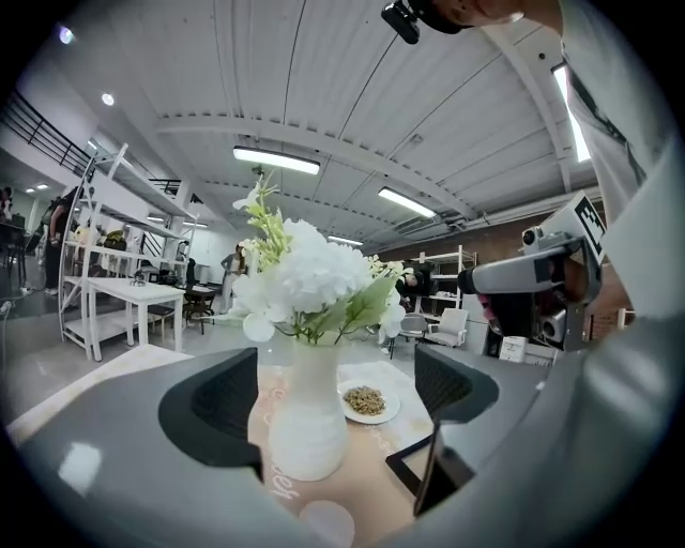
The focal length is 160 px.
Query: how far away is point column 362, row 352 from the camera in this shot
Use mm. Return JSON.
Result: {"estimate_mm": 2498}
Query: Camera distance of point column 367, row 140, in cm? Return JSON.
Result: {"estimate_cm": 181}
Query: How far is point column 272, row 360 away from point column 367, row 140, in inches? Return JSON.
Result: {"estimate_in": 127}
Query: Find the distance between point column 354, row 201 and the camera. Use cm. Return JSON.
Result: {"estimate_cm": 356}
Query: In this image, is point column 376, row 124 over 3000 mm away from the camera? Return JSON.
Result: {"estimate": false}
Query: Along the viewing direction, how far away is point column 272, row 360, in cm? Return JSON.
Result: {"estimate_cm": 191}
